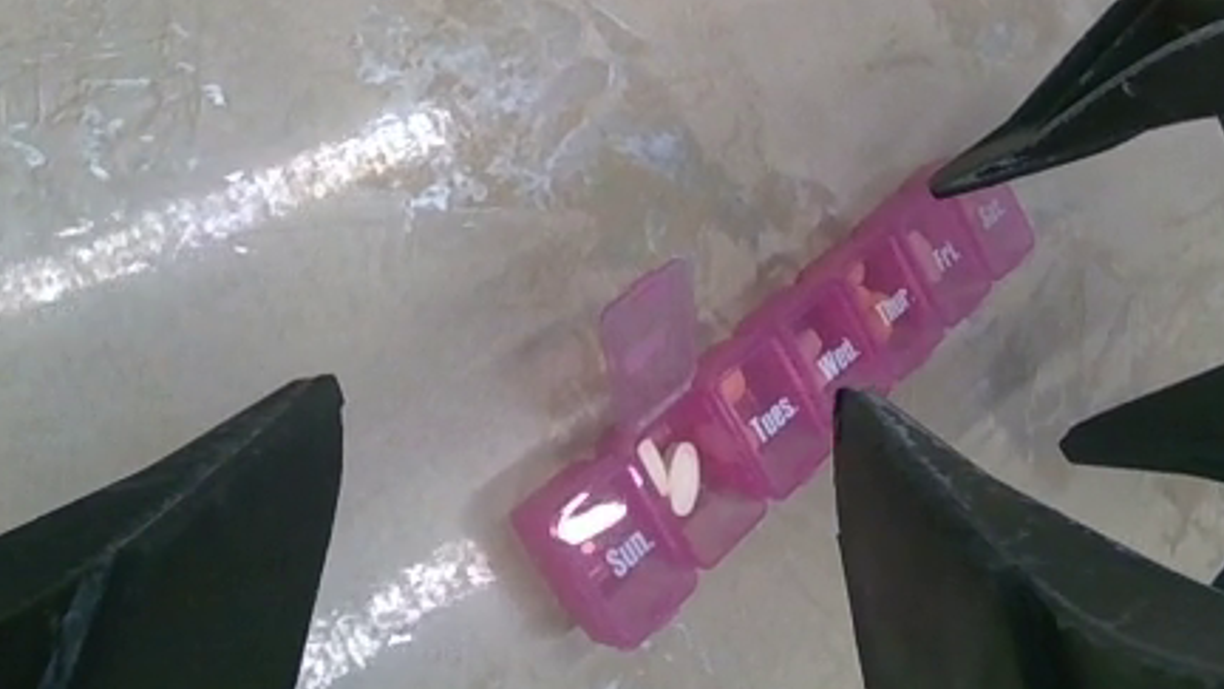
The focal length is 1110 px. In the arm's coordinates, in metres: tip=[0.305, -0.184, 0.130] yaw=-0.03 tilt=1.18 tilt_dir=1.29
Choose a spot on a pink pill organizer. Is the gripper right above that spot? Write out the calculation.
Pink pill organizer: at (874, 304)
Spot straight below the gripper: (324, 458)
Offset right in the picture ≈ 0.150 m
Offset up in the picture ≈ 0.048 m
Picture right, in the arm's axes = (cos(yaw), sin(yaw)) = (cos(-0.03), sin(-0.03)) = (1.000, -0.030)
Picture up, in the arm's axes = (-sin(yaw), cos(yaw)) = (0.030, 1.000)
Move = offset right × picture right + offset up × picture up = 0.150 × (1.000, -0.030) + 0.048 × (0.030, 1.000) = (0.151, 0.044) m
New position = tip + move = (0.305, -0.184) + (0.151, 0.044) = (0.456, -0.140) m
Distance to move = √(0.151² + 0.044²) = 0.157 m
Lined up (within 0.02 m)? 0.157 ≥ 0.02, so no
